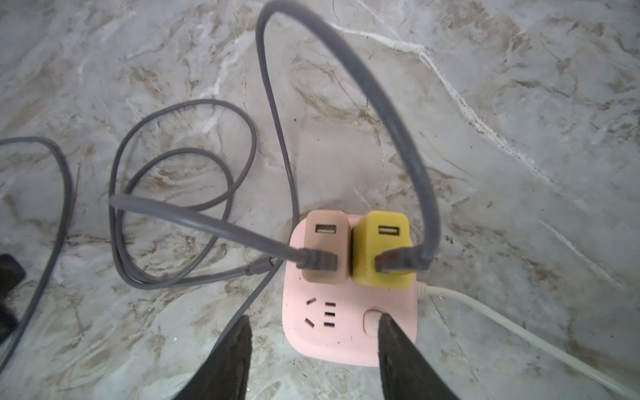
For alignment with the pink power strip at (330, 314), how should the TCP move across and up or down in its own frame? 0.4 inches right, then 2.1 inches down
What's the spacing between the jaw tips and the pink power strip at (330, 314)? 2.9 inches
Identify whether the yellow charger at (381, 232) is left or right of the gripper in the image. right
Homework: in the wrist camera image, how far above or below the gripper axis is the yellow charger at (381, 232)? 0.6 inches up
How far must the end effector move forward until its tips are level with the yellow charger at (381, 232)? 1.8 inches
